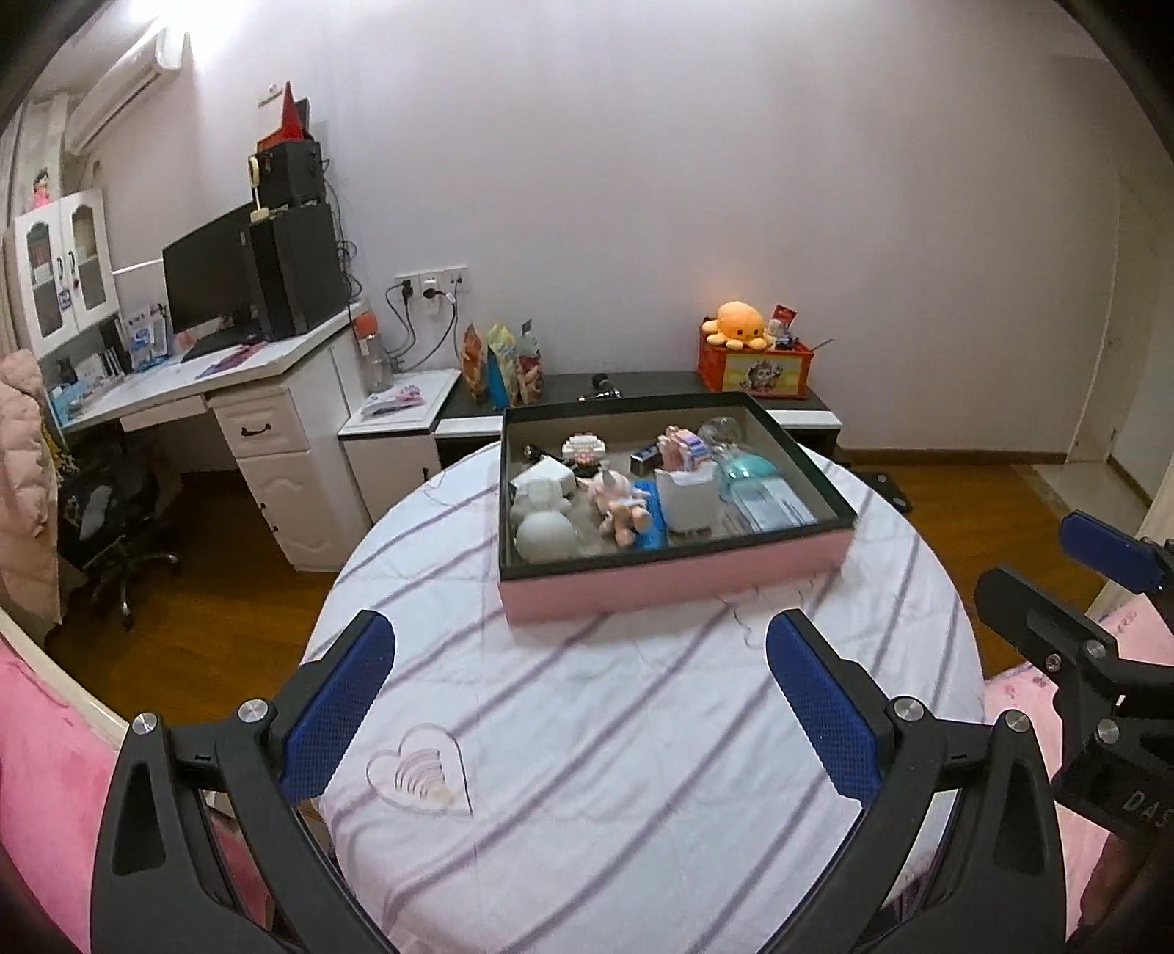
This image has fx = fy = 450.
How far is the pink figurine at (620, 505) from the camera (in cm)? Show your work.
Actual size ≈ 6.7 cm
Edges: (605, 466), (634, 539)
Size in pixels = √((634 − 605)² + (539 − 466)²) = 79 px
Depth = focal length × actual size / size in pixels = 450 × 6.7 / 79 = 38.2 cm
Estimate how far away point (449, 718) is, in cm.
25.2
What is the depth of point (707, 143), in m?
1.017
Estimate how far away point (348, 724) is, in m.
0.078
